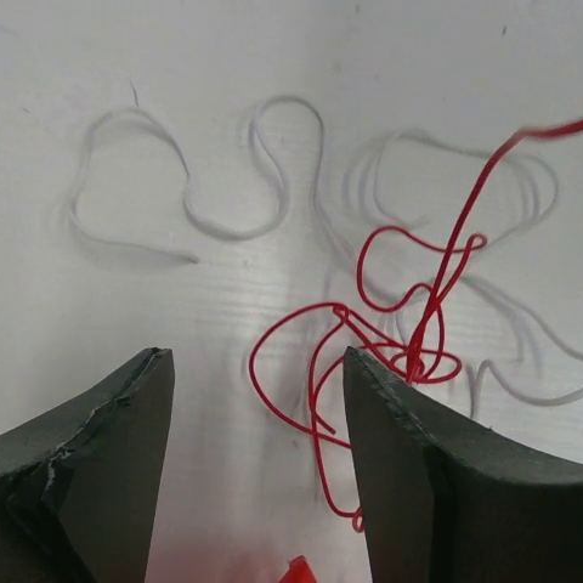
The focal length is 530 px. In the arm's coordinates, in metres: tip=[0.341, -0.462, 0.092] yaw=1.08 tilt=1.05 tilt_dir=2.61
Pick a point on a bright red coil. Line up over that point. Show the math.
Bright red coil: pixel (408, 352)
Spot straight below the gripper: (249, 369)
Offset right in the picture ≈ 0.066 m
Offset up in the picture ≈ 0.007 m
Picture right, in the arm's axes = (cos(yaw), sin(yaw)) = (cos(1.08), sin(1.08)) = (0.471, 0.882)
Picture up, in the arm's axes = (-sin(yaw), cos(yaw)) = (-0.882, 0.471)
Move = offset right · picture right + offset up · picture up = 0.066 · (0.471, 0.882) + 0.007 · (-0.882, 0.471) = (0.025, 0.062) m
Target = tip + move = (0.341, -0.462) + (0.025, 0.062) = (0.366, -0.400) m
Length of the move = √(0.025² + 0.062²) = 0.067 m
Lined up before moving (within 0.02 m)? 0.067 ≥ 0.02, so no
